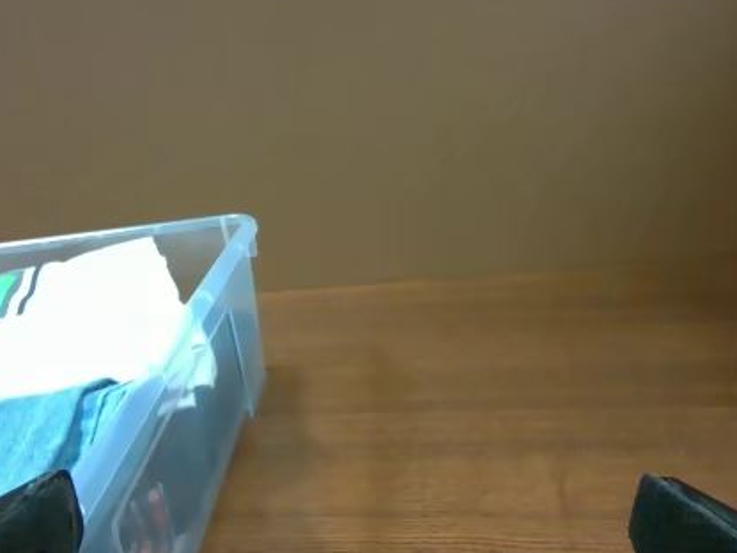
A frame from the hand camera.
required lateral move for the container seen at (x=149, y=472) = left
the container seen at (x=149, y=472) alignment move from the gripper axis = left by 10.1 centimeters, down by 11.2 centimeters
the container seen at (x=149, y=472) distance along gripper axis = 13.0 centimeters
